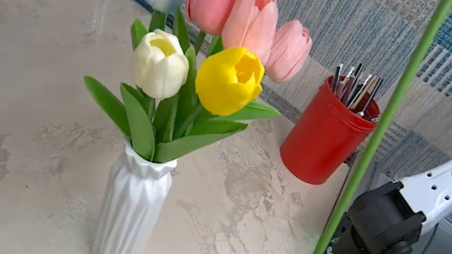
[request] With only the camera's flash lighting them and equally reflective surfaces, which should I tell someone will look brighter, the white vase or the white tulip at pixel column 160, row 60?
[reply] The white tulip.
[request] Would 'it's to the left of the white tulip at pixel column 160, row 60' be a correct hint for locating the yellow tulip at pixel column 229, row 79 in this photo?
[reply] No.
[request] If objects are stored in an array ordered by image column, with index 0 at the left, which gets index 0: the yellow tulip at pixel column 229, row 79 or the white vase?
[reply] The white vase.
[request] Suppose the picture is rotated 270 degrees counterclockwise. Is the white vase then in the bottom or top half?
[reply] Top.
[request] If the yellow tulip at pixel column 229, row 79 is ranked as more distant from the camera than the white vase, is that ranking correct or wrong?
[reply] Wrong.
